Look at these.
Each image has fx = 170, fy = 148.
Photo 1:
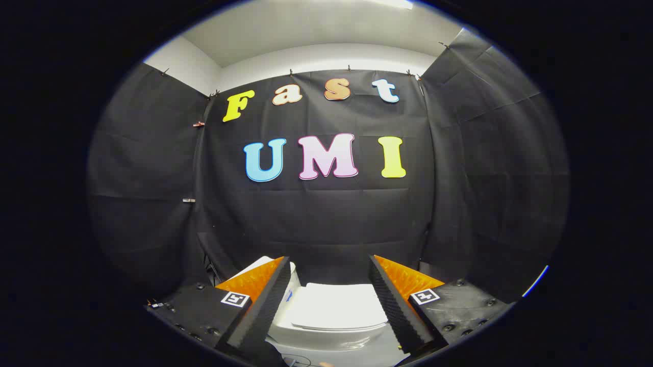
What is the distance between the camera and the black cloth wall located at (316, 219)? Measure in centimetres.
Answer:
98.5 cm
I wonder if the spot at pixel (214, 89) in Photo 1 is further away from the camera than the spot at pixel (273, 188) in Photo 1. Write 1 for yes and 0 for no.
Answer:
1
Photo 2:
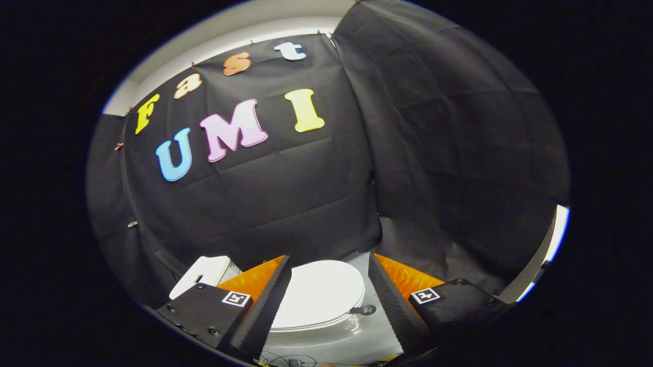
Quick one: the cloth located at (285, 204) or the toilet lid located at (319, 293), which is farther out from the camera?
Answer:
the cloth
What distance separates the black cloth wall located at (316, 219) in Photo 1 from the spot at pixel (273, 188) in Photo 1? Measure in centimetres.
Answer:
34.3 cm
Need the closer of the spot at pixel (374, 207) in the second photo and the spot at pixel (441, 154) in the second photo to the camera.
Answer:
the spot at pixel (441, 154) in the second photo
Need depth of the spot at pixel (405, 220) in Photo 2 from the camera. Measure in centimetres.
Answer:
90.4 cm
